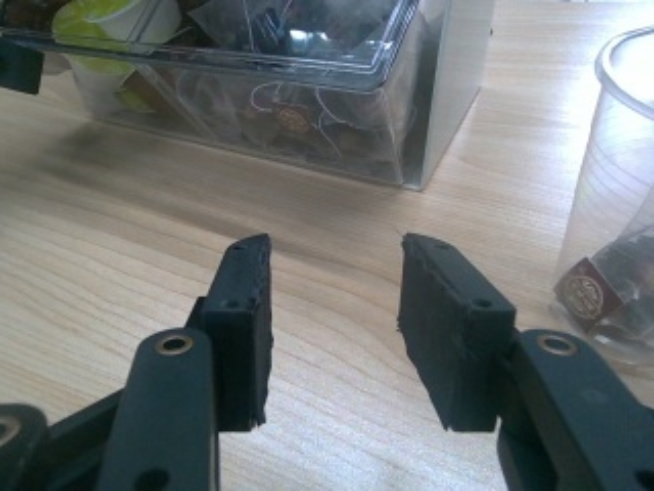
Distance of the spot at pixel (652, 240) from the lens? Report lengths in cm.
12.8 cm
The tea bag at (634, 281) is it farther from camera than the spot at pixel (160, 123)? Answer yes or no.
no
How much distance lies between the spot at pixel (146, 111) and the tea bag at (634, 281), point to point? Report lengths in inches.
10.6 in
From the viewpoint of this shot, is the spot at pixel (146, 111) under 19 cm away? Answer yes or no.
no
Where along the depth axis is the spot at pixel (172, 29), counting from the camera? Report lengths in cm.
23.3 cm
